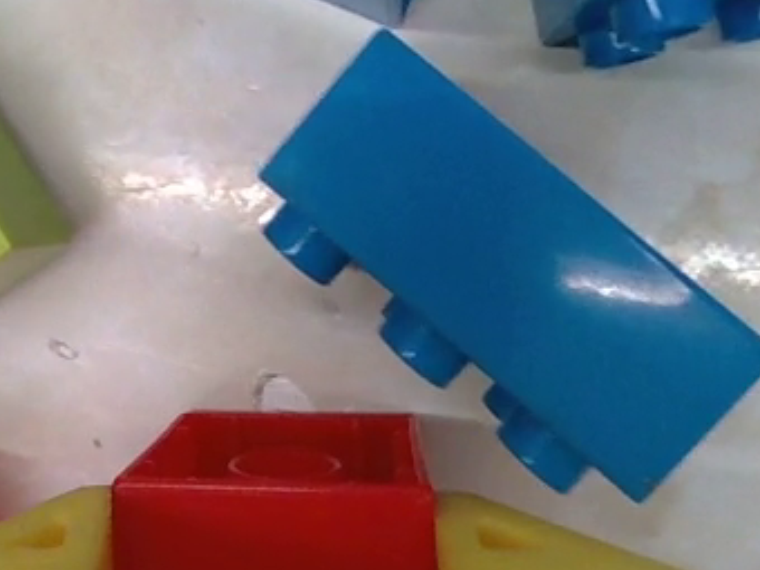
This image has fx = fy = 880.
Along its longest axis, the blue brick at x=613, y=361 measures 4.7 cm.
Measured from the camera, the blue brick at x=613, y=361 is 8.1 cm away.
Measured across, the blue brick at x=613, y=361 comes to 2.4 cm.
